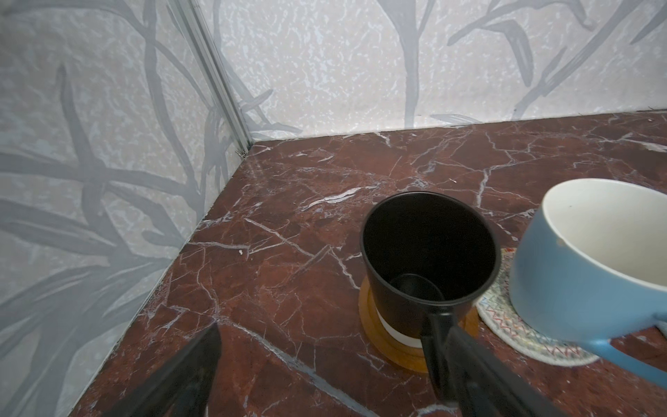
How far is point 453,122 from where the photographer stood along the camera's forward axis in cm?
49.2

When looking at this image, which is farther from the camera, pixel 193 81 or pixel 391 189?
pixel 193 81

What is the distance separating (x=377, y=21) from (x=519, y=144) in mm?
309

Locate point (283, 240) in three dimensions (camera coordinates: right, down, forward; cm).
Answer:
(-6.9, 4.3, 32.6)

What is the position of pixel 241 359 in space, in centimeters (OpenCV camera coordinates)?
(-9.0, 13.9, 23.0)

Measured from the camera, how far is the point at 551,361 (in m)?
0.19

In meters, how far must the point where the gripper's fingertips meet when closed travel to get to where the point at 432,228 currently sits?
0.14

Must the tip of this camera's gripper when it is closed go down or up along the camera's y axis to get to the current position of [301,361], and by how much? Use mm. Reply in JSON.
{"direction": "down", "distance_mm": 84}

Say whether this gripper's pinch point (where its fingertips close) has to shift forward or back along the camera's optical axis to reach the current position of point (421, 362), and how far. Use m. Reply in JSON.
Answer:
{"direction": "forward", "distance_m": 0.101}

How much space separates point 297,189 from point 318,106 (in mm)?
216

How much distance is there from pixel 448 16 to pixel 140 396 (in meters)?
0.53

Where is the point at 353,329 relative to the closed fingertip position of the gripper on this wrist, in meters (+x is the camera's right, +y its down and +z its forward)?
(0.021, 0.062, 0.138)

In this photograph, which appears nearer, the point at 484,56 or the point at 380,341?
the point at 380,341

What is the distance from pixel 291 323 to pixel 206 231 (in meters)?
0.21

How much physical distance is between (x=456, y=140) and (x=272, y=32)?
0.39m

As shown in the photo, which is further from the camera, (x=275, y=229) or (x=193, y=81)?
(x=193, y=81)

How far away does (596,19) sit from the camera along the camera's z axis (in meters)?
0.36

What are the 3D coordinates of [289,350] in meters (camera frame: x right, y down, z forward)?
(-0.042, 0.130, 0.229)

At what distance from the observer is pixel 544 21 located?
1.229 ft

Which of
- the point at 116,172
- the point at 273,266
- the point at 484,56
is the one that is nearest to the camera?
the point at 273,266

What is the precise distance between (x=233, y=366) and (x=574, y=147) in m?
0.54

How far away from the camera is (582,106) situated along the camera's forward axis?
437mm

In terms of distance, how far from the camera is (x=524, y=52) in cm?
40.3

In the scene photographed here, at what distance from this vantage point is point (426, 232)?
0.674ft

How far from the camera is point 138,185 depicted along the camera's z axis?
351 millimetres

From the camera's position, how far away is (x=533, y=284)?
176 millimetres

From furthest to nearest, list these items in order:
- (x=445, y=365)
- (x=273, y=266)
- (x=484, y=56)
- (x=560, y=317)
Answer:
(x=484, y=56)
(x=273, y=266)
(x=560, y=317)
(x=445, y=365)
